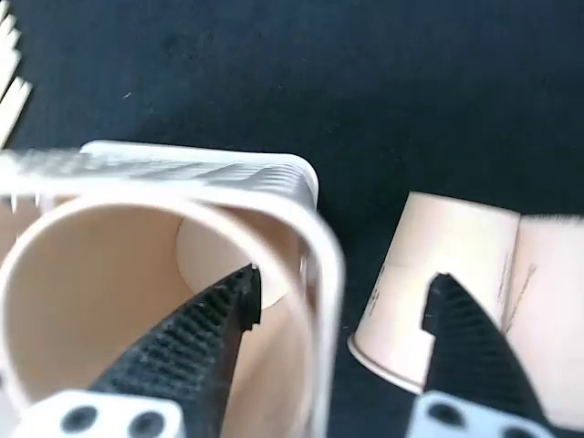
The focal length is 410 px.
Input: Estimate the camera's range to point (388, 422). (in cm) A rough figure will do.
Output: 27
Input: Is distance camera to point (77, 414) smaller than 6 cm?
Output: no
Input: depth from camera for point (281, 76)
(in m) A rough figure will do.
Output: 0.23
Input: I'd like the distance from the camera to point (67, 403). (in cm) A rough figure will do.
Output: 8
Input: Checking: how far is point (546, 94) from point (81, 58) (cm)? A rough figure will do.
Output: 26
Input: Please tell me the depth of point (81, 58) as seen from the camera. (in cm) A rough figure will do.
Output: 24
